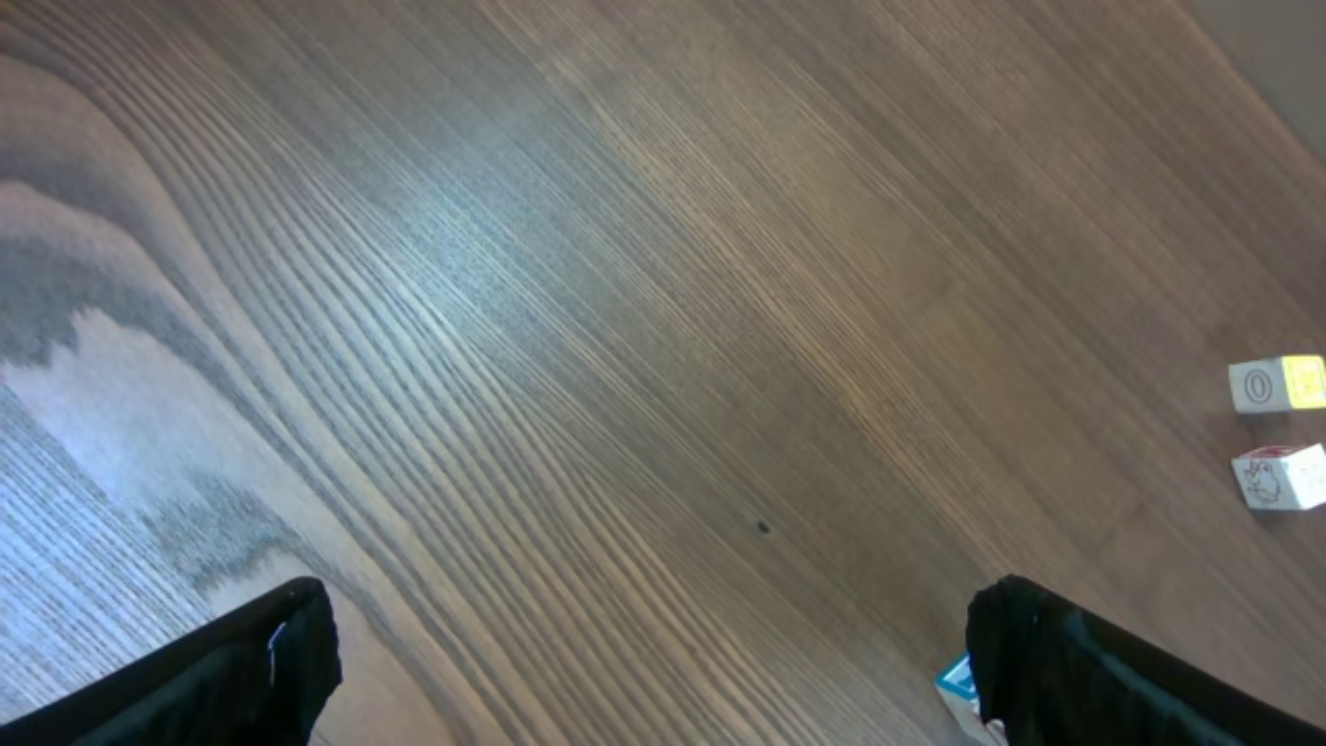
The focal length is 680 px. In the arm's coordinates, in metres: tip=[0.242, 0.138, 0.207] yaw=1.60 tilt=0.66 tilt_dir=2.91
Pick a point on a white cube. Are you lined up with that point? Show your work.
White cube: pixel (1281, 469)
Spot straight below the gripper: (564, 533)
Offset right in the picture ≈ 0.388 m
Offset up in the picture ≈ 0.034 m
Picture right, in the arm's axes = (cos(yaw), sin(yaw)) = (cos(1.60), sin(1.60)) = (-0.029, 1.000)
Picture up, in the arm's axes = (-sin(yaw), cos(yaw)) = (-1.000, -0.029)
Move = offset right × picture right + offset up × picture up = 0.388 × (-0.029, 1.000) + 0.034 × (-1.000, -0.029) = (-0.045, 0.387) m
New position = tip + move = (0.242, 0.138) + (-0.045, 0.387) = (0.197, 0.525) m
Distance to move = √((-0.045)² + 0.387²) = 0.390 m
Lined up (within 0.02 m)? 0.390 ≥ 0.02, so no
